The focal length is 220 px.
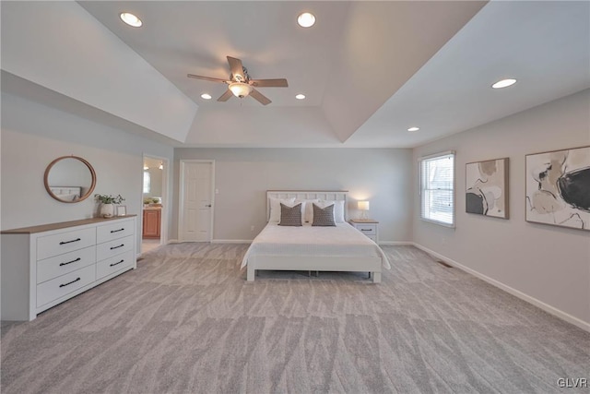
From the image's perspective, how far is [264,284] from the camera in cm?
306

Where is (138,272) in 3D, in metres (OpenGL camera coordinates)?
(-2.49, -1.20, -3.43)

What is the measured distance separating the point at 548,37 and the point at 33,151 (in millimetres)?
4861

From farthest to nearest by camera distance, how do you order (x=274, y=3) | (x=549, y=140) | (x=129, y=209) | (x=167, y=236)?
(x=167, y=236) → (x=129, y=209) → (x=549, y=140) → (x=274, y=3)

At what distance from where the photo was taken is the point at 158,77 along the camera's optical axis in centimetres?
317

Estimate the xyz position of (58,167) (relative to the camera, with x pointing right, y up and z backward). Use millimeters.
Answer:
(-3090, 386, -2816)

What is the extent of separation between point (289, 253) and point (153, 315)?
1.74 metres

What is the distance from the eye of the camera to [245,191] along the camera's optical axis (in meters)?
5.42

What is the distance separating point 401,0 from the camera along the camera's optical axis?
1.50m

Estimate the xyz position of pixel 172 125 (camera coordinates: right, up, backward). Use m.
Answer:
(-2.34, 1.38, -4.13)

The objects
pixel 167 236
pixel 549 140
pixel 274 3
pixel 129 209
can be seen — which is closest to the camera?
pixel 274 3

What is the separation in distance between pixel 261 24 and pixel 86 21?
173cm

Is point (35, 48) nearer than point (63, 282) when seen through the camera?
Yes

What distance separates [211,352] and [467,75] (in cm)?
318

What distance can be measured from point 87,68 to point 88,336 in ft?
8.94

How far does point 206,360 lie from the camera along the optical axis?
5.61ft

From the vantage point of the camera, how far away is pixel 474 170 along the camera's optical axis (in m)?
3.41

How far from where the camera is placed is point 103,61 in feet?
8.02

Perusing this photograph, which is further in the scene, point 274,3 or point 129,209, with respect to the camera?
point 129,209

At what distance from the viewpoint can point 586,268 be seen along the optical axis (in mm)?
2086

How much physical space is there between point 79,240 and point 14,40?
2062mm

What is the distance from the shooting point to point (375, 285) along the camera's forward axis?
306cm

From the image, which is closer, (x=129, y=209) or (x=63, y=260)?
(x=63, y=260)
